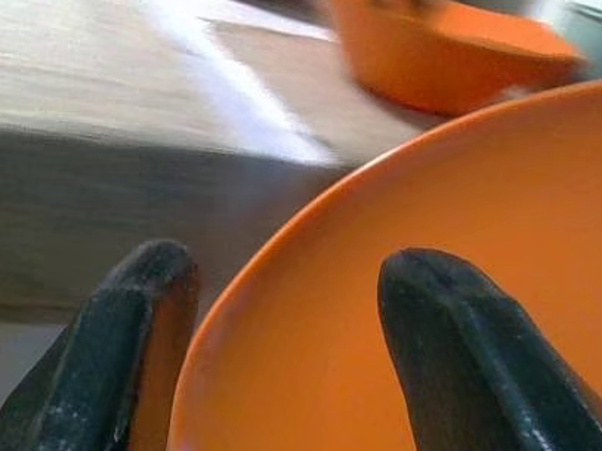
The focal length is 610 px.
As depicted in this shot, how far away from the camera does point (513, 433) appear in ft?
0.21

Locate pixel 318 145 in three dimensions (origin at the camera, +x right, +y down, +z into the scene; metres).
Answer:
(0.008, -0.040, 0.303)

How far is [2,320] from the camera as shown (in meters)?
0.27

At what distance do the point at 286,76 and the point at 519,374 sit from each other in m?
0.34

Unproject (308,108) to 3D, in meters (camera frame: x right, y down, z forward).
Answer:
(0.003, -0.067, 0.345)

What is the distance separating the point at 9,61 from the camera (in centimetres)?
25.6

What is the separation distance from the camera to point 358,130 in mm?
340

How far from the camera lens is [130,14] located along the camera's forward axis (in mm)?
393

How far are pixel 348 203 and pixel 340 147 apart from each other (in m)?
0.12

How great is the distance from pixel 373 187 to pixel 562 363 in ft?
0.42

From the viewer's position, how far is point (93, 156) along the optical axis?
23.4cm

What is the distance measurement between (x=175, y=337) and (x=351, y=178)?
124 mm

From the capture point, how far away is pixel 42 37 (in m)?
0.30

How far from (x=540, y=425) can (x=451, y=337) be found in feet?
0.05

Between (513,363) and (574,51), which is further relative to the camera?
(574,51)

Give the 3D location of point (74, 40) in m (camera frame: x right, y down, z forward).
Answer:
(-0.121, -0.099, 0.309)

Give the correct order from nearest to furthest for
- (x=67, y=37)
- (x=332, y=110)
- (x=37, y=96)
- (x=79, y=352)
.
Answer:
(x=79, y=352), (x=37, y=96), (x=67, y=37), (x=332, y=110)

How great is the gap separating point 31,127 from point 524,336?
0.20 meters

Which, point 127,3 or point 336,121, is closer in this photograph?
point 336,121

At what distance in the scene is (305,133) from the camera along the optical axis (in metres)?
0.31

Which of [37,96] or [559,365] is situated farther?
[37,96]

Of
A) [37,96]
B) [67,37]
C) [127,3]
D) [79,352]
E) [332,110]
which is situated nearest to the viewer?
[79,352]

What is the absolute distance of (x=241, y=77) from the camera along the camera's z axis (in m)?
0.36
